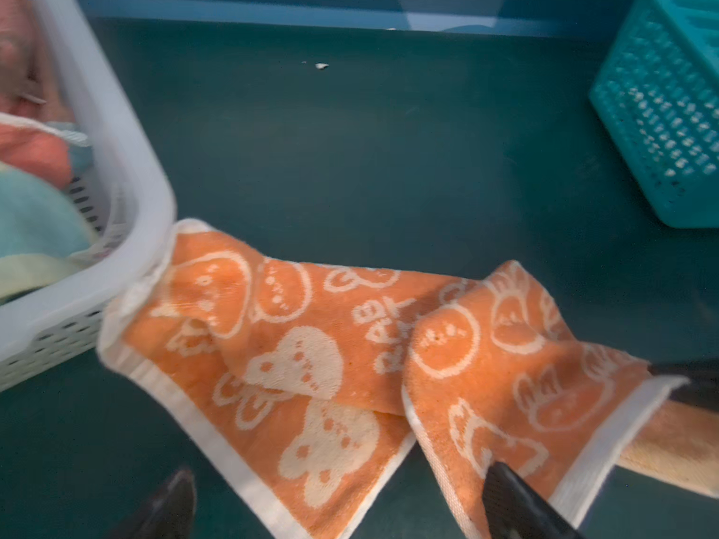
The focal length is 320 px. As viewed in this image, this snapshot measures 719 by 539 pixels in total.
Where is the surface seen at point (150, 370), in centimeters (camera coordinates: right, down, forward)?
(-12.4, 5.6, 17.7)

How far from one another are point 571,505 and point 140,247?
0.210 m

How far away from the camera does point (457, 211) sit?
0.292 m

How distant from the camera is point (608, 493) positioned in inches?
8.44

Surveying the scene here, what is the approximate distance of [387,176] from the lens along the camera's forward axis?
292mm

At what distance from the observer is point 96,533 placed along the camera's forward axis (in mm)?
148

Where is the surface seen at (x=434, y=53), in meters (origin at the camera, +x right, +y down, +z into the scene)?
(0.086, -0.236, 0.389)

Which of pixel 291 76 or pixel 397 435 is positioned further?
pixel 291 76

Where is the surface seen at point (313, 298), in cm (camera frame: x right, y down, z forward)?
(-3.3, 2.0, 22.1)

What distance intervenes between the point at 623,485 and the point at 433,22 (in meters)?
0.462

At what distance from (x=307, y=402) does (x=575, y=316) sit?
8.90 inches

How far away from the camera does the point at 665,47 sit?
0.315m

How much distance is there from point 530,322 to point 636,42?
30.9 centimetres

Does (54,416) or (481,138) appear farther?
(481,138)

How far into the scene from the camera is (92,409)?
17.1 cm

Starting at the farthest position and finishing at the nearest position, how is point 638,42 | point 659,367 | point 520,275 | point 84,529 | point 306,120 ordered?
point 638,42 > point 306,120 > point 520,275 > point 659,367 > point 84,529

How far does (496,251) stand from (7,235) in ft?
1.020

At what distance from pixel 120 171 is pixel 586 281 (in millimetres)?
341

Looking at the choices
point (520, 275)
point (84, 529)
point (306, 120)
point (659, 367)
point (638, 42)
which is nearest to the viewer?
point (84, 529)

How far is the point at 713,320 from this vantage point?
0.300 metres

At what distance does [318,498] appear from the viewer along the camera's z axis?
0.576 ft

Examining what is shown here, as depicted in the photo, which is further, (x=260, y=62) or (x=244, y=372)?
(x=260, y=62)

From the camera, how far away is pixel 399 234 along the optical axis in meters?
0.268
